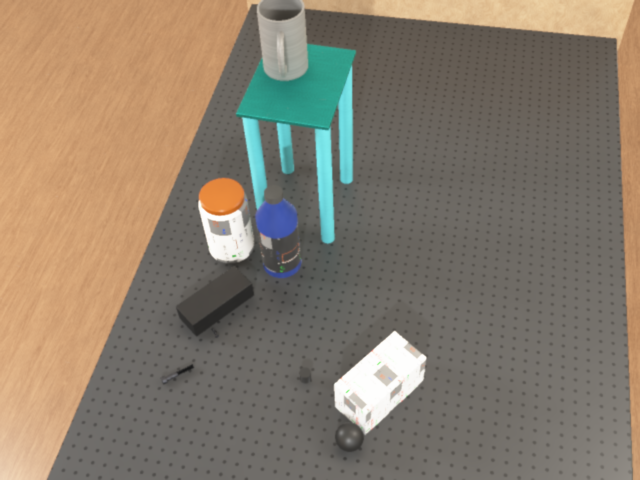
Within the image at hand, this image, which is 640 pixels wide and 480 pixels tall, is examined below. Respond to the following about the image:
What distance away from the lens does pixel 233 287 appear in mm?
1308

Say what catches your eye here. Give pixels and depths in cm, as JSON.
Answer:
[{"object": "box", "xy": [379, 382], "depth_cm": 114.7}, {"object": "jar", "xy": [226, 220], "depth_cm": 128.8}]

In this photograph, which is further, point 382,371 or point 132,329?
point 132,329

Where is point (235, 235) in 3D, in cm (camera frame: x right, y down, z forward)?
(-14.4, -0.8, 132.4)

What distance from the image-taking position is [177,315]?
1.323 metres

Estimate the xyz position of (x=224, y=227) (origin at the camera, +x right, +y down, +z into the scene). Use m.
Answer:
(-0.160, -0.021, 1.301)

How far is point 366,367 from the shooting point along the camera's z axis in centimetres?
116.3

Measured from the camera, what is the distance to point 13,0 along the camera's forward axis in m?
3.195

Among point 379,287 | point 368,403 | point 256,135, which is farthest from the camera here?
point 379,287

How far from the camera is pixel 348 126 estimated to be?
1.377m

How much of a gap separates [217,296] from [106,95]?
1742 millimetres

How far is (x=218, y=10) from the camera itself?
3101 mm

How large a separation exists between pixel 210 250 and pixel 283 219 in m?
0.195

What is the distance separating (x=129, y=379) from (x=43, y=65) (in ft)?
6.673

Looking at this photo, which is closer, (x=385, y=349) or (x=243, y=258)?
(x=385, y=349)

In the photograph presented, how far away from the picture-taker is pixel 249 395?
1226 mm

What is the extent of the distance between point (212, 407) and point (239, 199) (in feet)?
1.109

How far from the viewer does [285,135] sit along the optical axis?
1.434 m
